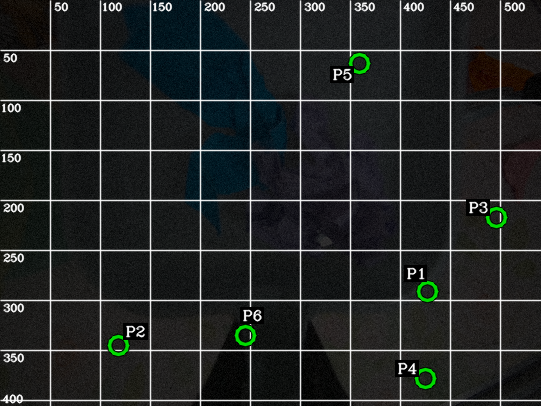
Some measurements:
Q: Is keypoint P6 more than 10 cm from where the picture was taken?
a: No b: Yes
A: a
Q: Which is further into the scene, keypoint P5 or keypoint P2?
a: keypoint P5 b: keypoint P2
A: b
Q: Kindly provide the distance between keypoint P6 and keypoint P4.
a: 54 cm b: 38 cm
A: b
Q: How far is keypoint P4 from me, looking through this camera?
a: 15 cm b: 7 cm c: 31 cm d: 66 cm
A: c
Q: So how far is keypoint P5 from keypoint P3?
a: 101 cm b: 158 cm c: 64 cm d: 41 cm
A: d
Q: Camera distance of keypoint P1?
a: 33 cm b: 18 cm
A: a
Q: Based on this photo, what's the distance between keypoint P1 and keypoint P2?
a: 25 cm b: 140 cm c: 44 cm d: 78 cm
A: c
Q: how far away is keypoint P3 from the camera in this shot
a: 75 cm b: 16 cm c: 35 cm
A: c
